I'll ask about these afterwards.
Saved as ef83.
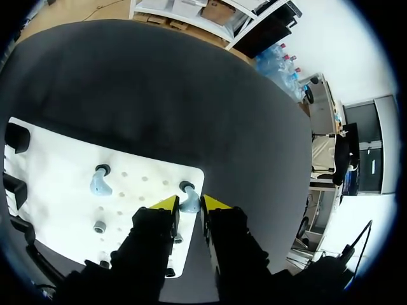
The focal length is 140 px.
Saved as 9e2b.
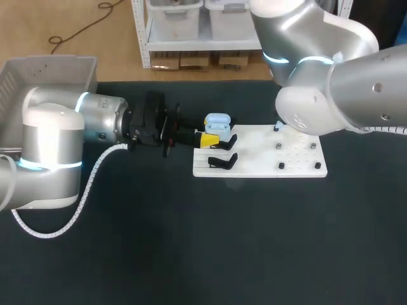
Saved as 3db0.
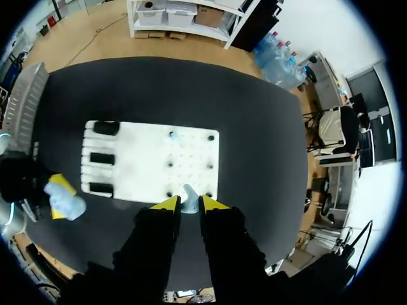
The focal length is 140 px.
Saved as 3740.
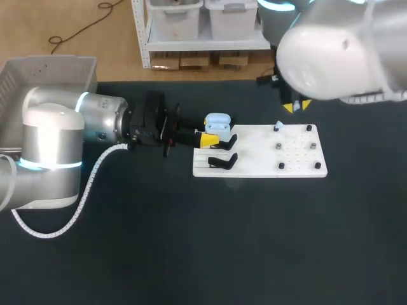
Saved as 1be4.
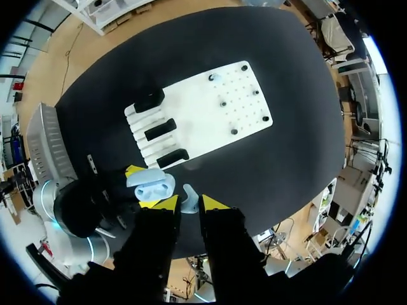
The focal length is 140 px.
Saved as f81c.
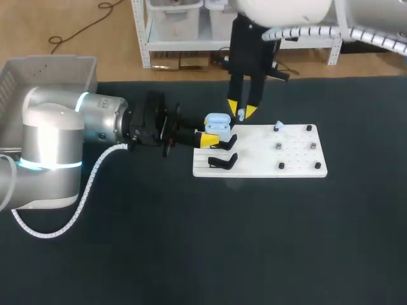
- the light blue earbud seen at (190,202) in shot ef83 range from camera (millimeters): 94
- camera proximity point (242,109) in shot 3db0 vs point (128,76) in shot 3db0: point (128,76) in shot 3db0
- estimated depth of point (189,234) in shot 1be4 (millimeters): 324
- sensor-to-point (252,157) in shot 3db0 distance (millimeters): 306
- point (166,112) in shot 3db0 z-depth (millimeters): 272
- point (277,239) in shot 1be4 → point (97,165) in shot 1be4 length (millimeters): 1781
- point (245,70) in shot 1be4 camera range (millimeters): 237
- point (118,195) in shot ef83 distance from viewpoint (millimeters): 103
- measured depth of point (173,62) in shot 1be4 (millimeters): 246
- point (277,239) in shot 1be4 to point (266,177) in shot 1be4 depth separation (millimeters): 781
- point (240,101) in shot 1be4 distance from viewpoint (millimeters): 255
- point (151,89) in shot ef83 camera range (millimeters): 128
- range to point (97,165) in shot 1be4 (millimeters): 286
